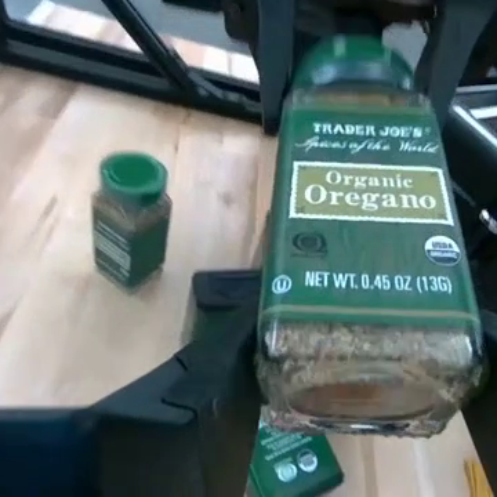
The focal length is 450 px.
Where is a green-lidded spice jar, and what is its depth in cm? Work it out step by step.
Location: (131, 202)
Endpoints: (93, 220), (169, 220)
Apparent size = 169 - 93 = 76 px
Real size ≈ 5.2 cm
Depth = focal length × real size / apparent size = 450 × 5.2 / 76 = 30.8 cm
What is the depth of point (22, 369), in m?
0.295
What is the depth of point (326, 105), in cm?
11.4
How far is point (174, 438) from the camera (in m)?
0.053
